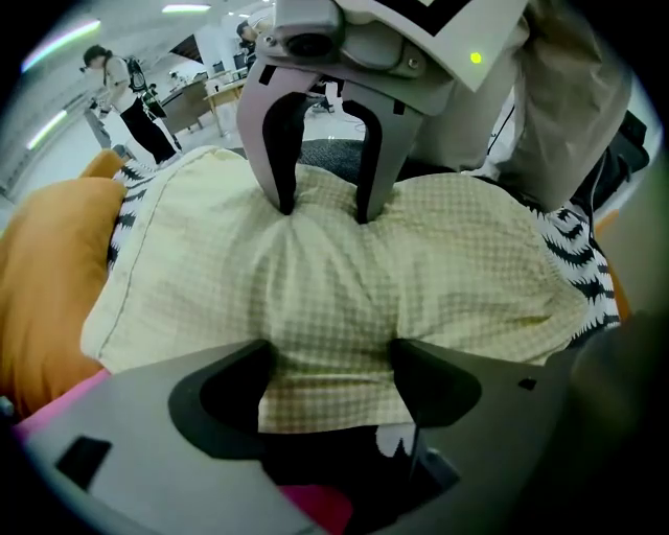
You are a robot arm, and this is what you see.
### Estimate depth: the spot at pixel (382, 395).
Roughly 79 mm from the viewpoint.

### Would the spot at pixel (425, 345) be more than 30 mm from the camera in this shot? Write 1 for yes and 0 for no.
1

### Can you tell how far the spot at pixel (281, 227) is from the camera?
130 mm.

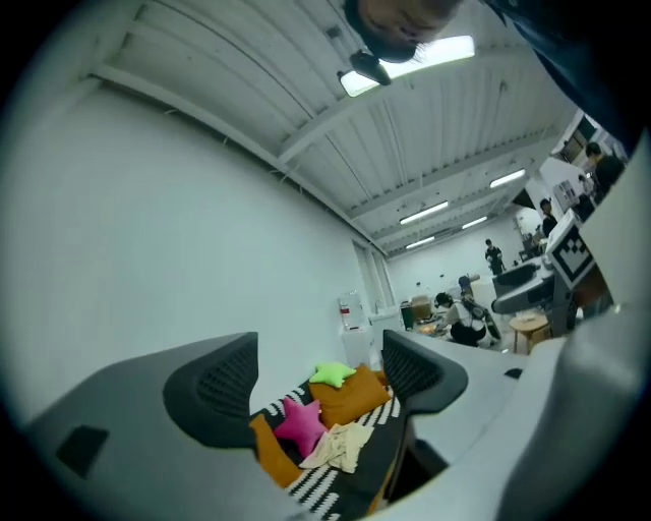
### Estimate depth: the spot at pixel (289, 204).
Roughly 1836 mm from the viewpoint.

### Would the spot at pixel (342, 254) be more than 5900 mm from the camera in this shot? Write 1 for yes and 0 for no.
0

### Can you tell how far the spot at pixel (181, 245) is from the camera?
696 mm.

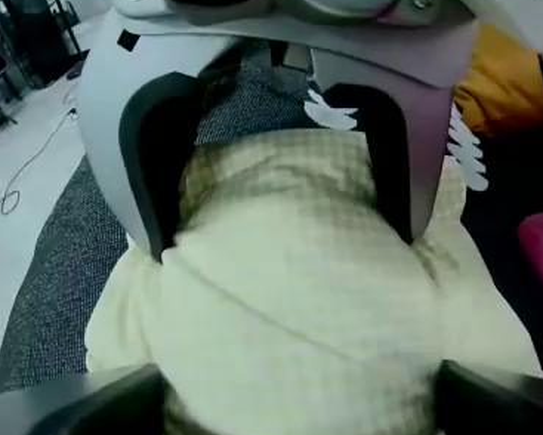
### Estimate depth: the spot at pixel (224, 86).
Roughly 208 mm from the viewpoint.

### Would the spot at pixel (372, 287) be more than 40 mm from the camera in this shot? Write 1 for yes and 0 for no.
1

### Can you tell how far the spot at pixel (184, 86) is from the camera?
90 mm.

